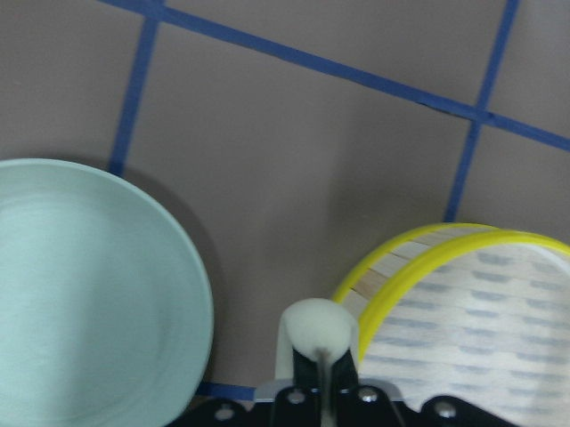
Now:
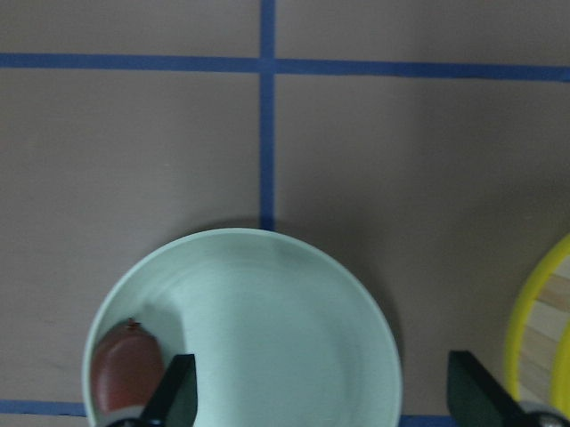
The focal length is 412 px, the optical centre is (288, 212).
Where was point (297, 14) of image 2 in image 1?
out of view
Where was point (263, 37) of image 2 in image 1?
out of view
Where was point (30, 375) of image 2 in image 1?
out of view
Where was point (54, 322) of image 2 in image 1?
out of view
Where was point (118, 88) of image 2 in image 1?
out of view
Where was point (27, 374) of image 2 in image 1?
out of view
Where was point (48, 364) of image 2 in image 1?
out of view
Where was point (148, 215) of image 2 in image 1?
out of view
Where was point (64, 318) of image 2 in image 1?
out of view
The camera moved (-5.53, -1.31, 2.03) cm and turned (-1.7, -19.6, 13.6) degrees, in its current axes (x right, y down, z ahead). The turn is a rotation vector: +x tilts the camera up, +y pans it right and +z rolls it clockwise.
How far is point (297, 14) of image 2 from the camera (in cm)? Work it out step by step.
Match in image 1: out of view, so can't triangulate
Depth ≈ 25.9 cm
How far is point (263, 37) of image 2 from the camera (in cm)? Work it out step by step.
Match in image 1: out of view, so can't triangulate
Depth ≈ 26.2 cm
